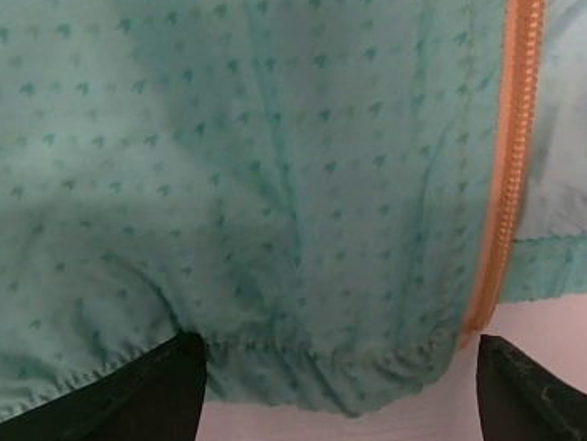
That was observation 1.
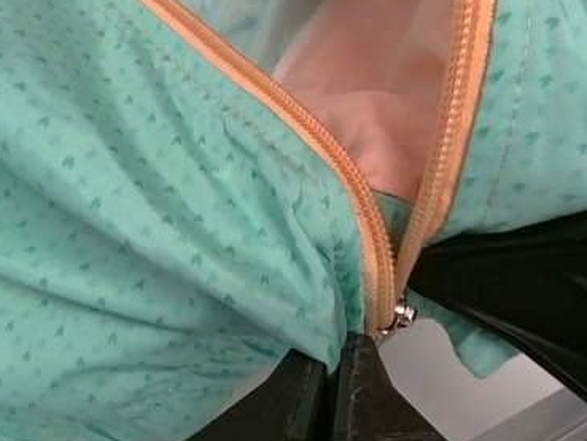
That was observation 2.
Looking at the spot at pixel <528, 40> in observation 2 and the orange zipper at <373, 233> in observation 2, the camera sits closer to the spot at pixel <528, 40> in observation 2.
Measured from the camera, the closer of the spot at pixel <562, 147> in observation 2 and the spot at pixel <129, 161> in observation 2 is the spot at pixel <562, 147> in observation 2.
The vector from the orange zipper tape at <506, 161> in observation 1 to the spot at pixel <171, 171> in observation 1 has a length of 2.6 in.
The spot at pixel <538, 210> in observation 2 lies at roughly 4.6 in from the camera.
